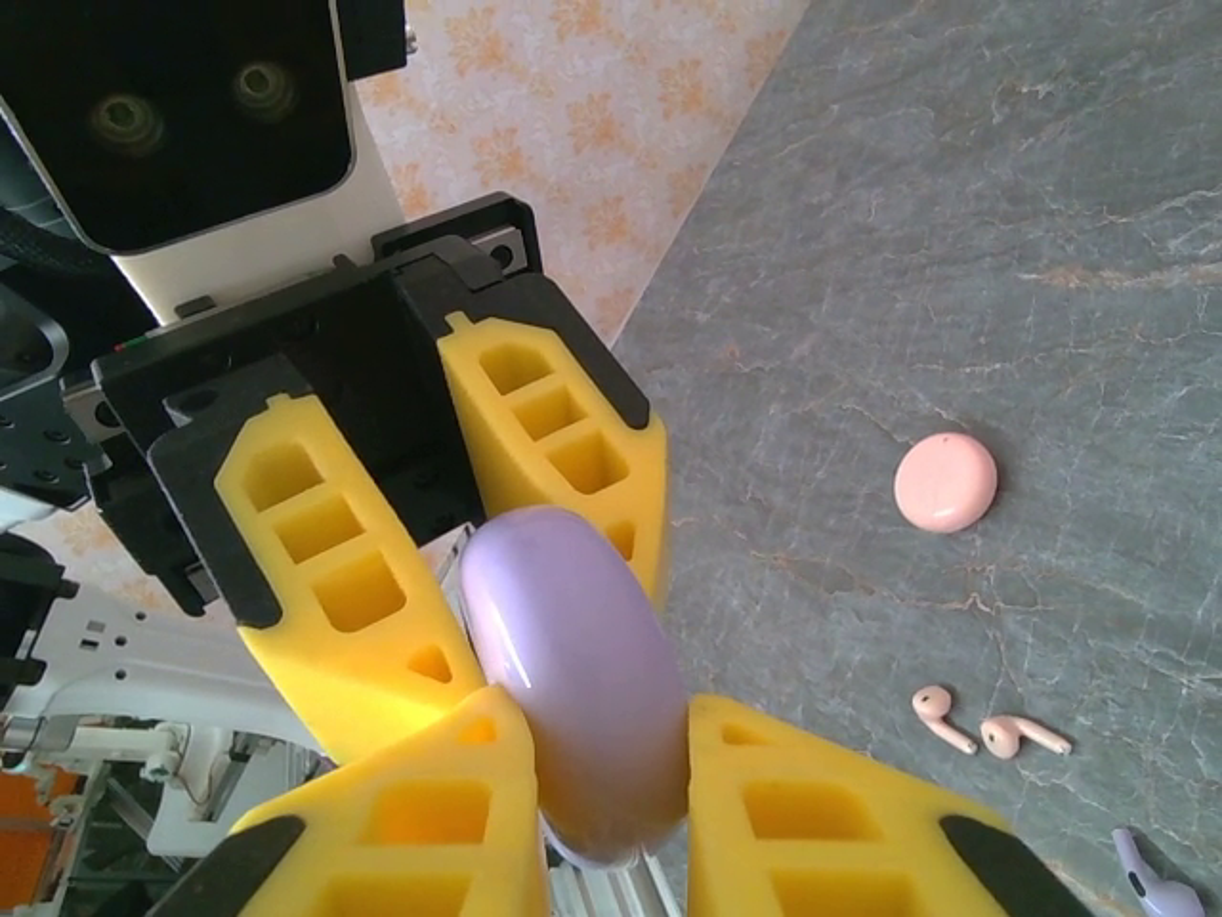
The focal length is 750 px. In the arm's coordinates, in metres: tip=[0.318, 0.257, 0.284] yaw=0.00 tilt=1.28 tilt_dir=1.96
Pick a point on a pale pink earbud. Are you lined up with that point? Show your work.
Pale pink earbud: at (930, 702)
Spot straight below the gripper: (621, 733)
Offset right in the picture ≈ -0.103 m (measured parallel to the ground, though from here the point appears right of the landing spot)
Offset up in the picture ≈ 0.081 m
Picture right, in the arm's axes = (cos(yaw), sin(yaw)) = (cos(0.00), sin(0.00)) = (1.000, 0.000)
Picture up, in the arm's axes = (-sin(yaw), cos(yaw)) = (0.000, 1.000)
Move = offset right × picture right + offset up × picture up = -0.103 × (1.000, 0.000) + 0.081 × (0.000, 1.000) = (-0.103, 0.081) m
Target = tip + move = (0.318, 0.257) + (-0.103, 0.081) = (0.215, 0.338) m
Length of the move = √((-0.103)² + 0.081²) = 0.131 m
Lined up (within 0.02 m)? 0.131 ≥ 0.02, so no
